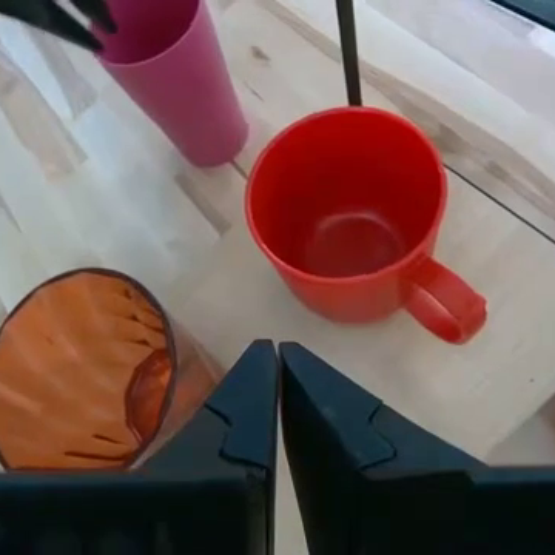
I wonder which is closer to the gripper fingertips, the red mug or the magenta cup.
It would be the red mug.
